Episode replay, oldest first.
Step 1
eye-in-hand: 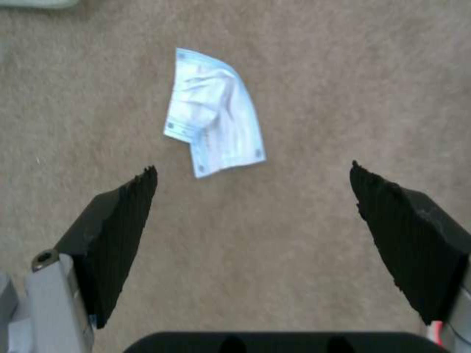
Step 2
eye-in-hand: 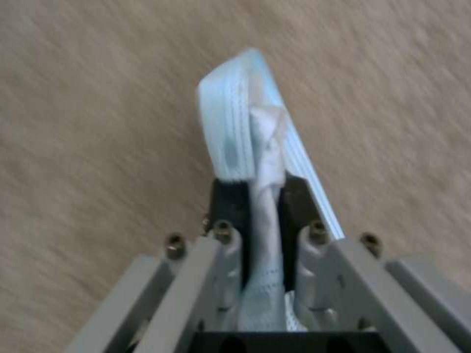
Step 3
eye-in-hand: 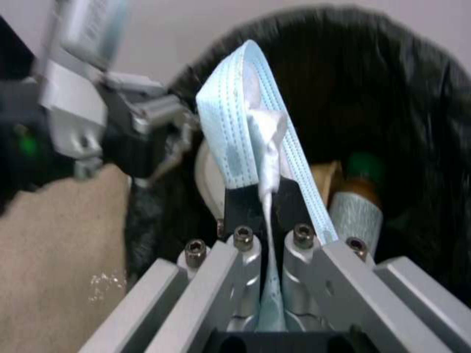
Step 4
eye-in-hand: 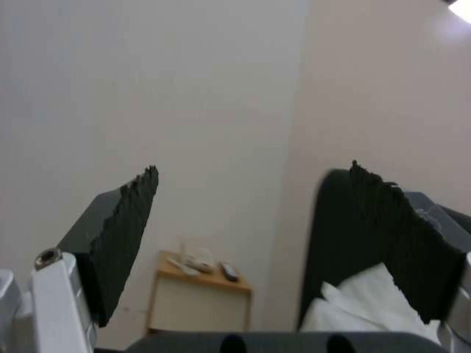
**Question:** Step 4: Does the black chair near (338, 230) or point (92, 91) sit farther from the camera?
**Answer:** Given the black chair near (338, 230) and point (92, 91), the farther one from the lens is point (92, 91).

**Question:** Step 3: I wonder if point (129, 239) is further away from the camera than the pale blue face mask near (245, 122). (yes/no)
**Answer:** Yes

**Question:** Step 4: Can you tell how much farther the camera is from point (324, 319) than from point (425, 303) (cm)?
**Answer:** The range offset of point (324, 319) beyond point (425, 303) is 53.0 cm.

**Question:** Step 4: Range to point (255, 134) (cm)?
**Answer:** Seen from the camera, point (255, 134) lies at a depth of 125.3 cm.

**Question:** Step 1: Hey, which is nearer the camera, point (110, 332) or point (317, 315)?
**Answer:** Point (110, 332) and point (317, 315) differ in depth, and the closer of them is point (110, 332).

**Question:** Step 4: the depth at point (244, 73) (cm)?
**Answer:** Point (244, 73) has a depth from the camera of 124.1 cm.

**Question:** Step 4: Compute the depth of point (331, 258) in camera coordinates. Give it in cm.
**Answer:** The range from the camera to point (331, 258) is 72.3 cm.

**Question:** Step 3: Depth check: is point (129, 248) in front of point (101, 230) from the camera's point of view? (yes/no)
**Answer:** Yes

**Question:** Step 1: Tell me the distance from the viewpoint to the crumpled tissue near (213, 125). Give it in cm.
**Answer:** The range from the camera to the crumpled tissue near (213, 125) is 29.3 cm.

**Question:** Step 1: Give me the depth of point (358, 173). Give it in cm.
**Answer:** The image puts point (358, 173) at a depth of 11.7 cm.

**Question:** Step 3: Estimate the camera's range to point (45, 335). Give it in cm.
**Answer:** From the look of it, point (45, 335) is 47.3 cm from the camera.

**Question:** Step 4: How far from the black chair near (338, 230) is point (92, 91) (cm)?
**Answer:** The real-world distance between point (92, 91) and the black chair near (338, 230) is approximately 109.6 cm.

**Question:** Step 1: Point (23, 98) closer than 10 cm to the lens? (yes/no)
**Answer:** No

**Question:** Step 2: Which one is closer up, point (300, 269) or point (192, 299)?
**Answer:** In the comparison between point (300, 269) and point (192, 299), the closer to the camera is point (192, 299).

